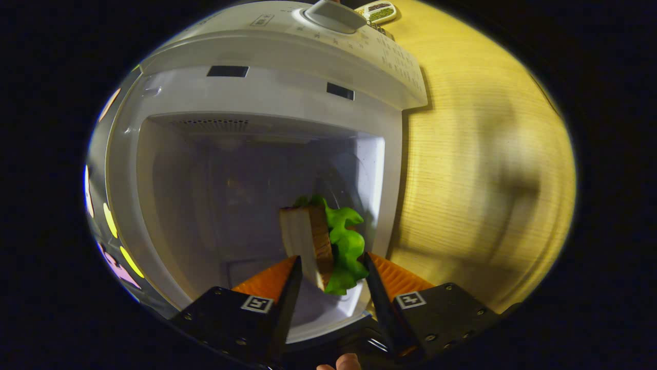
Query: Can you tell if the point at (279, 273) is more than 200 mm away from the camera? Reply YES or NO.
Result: NO
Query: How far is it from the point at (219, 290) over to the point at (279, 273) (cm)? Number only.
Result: 5.1
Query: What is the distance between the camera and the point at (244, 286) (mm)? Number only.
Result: 80
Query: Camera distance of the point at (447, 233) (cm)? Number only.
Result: 13.5
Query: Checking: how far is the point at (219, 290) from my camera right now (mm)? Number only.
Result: 61
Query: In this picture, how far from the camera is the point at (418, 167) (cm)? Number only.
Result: 15.8
